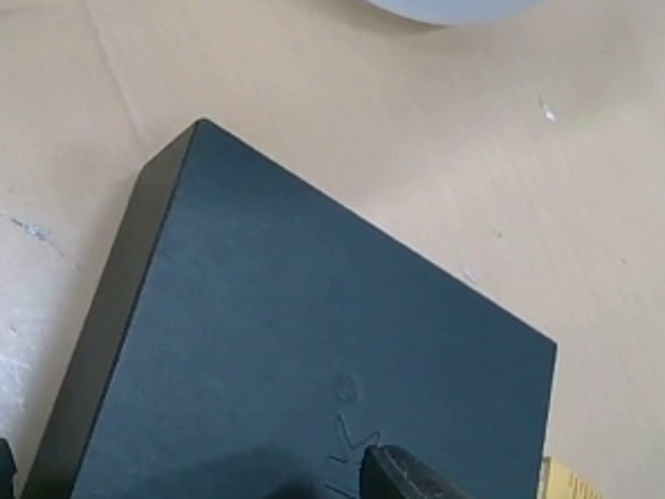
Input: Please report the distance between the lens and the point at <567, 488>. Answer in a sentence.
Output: The range from the camera to the point at <567, 488> is 0.208 m.
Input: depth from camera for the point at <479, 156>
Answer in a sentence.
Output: The camera is separated from the point at <479, 156> by 0.247 m.
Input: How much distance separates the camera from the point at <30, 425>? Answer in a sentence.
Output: The range from the camera to the point at <30, 425> is 0.148 m.
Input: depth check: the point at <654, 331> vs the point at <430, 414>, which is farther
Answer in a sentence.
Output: Measured from the camera, the farther of the point at <654, 331> and the point at <430, 414> is the point at <654, 331>.
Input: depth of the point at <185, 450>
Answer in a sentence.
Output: The point at <185, 450> appears at a camera distance of 0.137 m.
